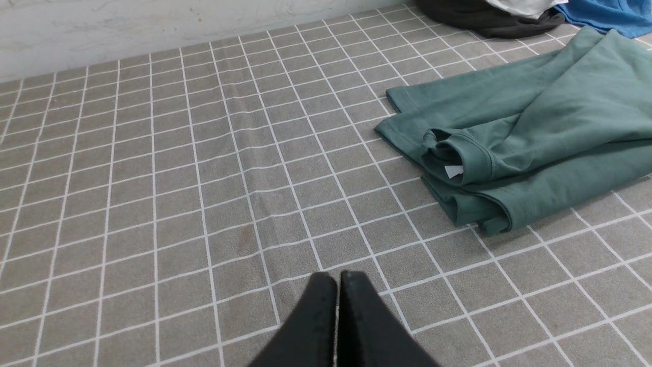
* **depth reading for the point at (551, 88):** 49 cm
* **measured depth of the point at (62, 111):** 63 cm
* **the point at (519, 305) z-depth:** 36 cm
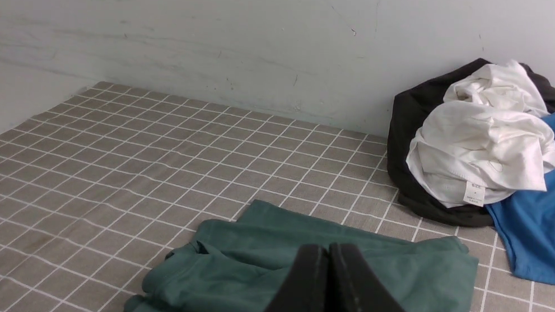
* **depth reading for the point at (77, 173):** 90 cm
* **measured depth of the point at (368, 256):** 61 cm
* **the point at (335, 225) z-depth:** 68 cm
